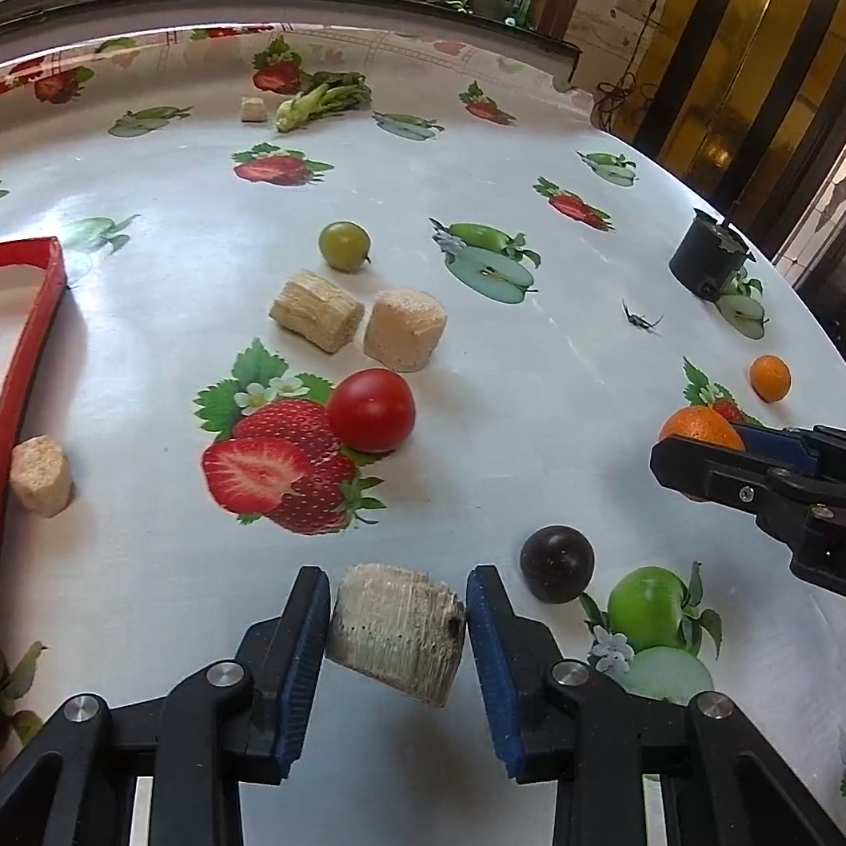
From the camera, how far is the red fruit at <249, 475>? In cm, please. Just the number. 17.6
What's the actual width across the red tomato at <369, 410>? In cm, please. Just the number. 3.2
